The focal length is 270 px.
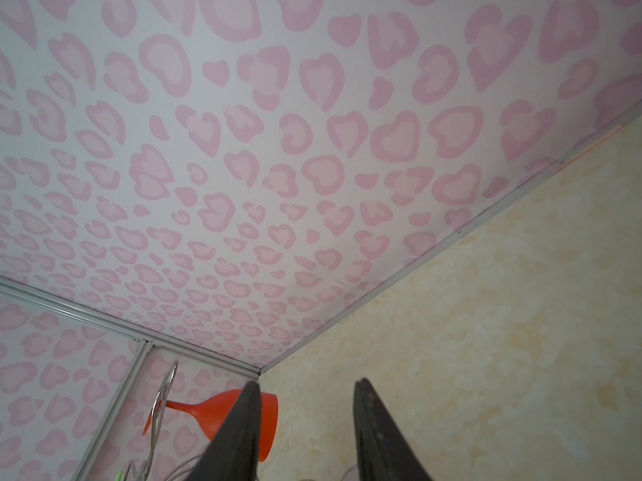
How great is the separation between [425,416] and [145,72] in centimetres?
60.2

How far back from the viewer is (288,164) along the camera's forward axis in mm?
443

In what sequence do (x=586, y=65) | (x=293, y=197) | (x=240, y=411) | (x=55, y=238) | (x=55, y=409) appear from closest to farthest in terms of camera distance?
(x=240, y=411), (x=586, y=65), (x=293, y=197), (x=55, y=238), (x=55, y=409)

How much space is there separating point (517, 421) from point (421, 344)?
152 millimetres

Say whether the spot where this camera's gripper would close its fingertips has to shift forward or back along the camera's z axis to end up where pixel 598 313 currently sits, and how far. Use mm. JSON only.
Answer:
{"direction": "forward", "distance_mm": 195}

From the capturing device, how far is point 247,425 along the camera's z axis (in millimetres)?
72

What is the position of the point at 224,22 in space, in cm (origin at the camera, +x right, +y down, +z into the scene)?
(-11.9, -24.9, 32.3)

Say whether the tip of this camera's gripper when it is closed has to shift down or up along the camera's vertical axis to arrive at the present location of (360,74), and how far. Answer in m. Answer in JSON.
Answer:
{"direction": "up", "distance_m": 0.251}

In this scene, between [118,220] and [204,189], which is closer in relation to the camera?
[204,189]

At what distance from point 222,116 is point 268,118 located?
0.233 ft

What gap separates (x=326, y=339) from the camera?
68.2cm

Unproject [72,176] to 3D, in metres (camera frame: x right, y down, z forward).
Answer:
(-0.485, -0.116, 0.493)

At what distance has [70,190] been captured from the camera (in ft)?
1.69

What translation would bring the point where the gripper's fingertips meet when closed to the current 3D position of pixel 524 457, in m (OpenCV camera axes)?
(0.213, 0.155, 0.192)

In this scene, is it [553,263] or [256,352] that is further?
[256,352]

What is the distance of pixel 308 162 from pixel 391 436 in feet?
1.33

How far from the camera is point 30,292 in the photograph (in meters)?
0.72

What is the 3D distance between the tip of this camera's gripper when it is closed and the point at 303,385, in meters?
0.66

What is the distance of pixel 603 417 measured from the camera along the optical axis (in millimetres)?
256

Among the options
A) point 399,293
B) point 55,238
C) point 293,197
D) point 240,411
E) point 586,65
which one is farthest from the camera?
point 55,238

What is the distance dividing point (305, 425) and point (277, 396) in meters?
0.19

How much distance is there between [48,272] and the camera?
0.69m

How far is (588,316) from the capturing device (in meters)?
0.29

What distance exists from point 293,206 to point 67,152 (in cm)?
42.0

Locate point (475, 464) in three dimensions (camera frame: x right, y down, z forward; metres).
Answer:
(0.175, 0.240, 0.318)

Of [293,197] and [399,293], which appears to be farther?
[399,293]

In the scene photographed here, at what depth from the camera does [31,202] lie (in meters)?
0.54
